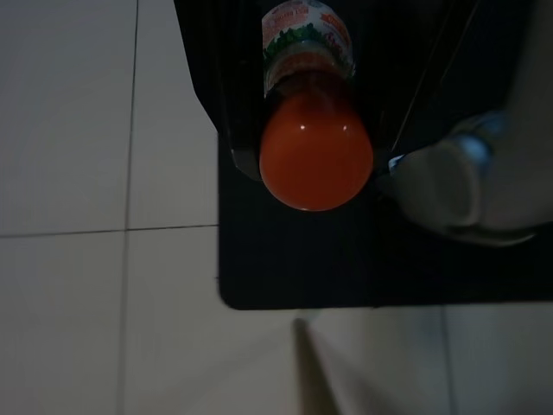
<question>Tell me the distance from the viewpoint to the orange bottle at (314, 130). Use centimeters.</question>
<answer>About 7.1 centimeters.</answer>
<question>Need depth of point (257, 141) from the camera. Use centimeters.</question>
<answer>7.8 centimeters.</answer>
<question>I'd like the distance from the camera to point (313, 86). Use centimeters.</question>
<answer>Point (313, 86) sits about 7.8 centimeters away.</answer>
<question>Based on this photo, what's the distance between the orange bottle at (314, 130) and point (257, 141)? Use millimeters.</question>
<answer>Estimated: 14 millimeters.</answer>
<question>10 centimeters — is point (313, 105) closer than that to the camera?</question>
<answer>Yes</answer>
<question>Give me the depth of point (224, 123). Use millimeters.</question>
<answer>Close to 73 millimeters.</answer>
